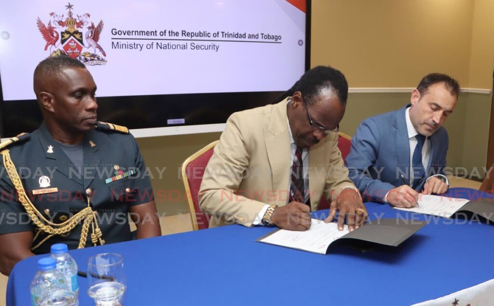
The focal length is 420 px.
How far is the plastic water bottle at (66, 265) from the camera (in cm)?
98.5
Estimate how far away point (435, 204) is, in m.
1.799
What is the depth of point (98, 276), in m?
1.002
